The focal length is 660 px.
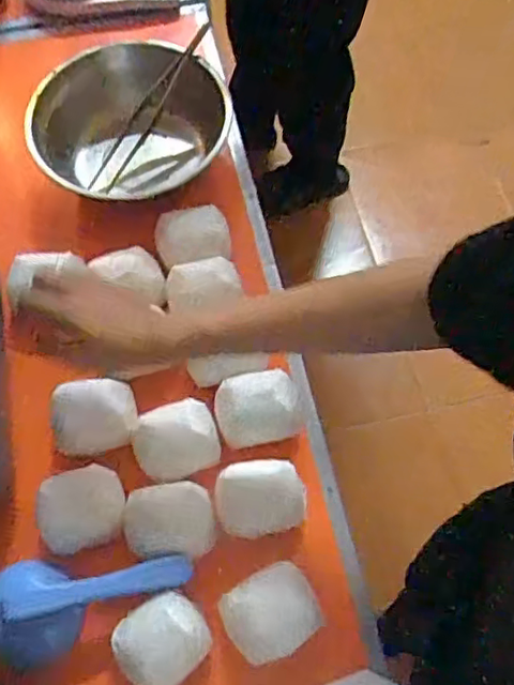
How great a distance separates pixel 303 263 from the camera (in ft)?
6.093

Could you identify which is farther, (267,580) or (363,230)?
(363,230)

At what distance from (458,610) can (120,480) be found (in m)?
0.349

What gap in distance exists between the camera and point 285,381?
2.144 feet

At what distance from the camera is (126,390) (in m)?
0.664

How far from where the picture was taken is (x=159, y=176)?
83.3cm

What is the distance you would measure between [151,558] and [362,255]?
136.9 centimetres

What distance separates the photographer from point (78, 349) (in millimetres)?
578

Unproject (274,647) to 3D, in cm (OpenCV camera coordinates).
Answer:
(1.6, 27.0, 56.0)

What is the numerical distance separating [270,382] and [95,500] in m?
0.205

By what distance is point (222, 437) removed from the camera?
2.098 feet

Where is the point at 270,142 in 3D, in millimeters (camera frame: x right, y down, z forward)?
(36, -531, 1837)

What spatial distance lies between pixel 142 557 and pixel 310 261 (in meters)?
1.369

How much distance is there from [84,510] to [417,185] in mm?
1573

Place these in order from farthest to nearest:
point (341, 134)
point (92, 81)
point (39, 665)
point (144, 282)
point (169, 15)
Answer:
point (341, 134), point (169, 15), point (92, 81), point (144, 282), point (39, 665)

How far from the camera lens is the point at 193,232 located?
0.744 m

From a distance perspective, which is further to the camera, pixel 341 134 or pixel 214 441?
pixel 341 134

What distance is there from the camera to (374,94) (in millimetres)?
1647

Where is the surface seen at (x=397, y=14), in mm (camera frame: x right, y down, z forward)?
(293, -677, 1448)

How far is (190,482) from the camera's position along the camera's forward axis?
62.6 centimetres

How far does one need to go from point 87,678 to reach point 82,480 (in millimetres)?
181

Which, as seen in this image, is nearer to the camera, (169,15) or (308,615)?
(308,615)

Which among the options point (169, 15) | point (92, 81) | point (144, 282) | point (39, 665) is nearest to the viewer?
point (39, 665)
